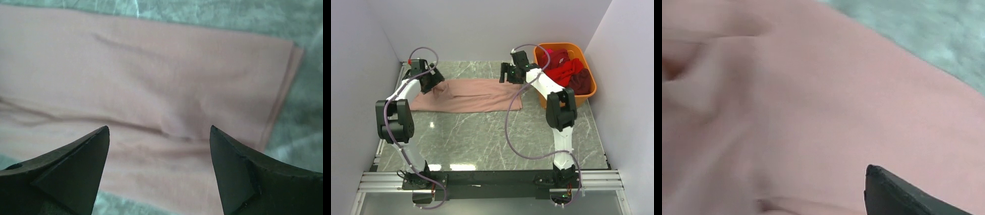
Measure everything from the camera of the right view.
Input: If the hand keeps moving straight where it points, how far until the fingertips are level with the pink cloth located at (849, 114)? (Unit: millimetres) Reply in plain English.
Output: Close to 106 millimetres.
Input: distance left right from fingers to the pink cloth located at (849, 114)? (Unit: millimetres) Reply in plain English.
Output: Something like 63 millimetres to the right.
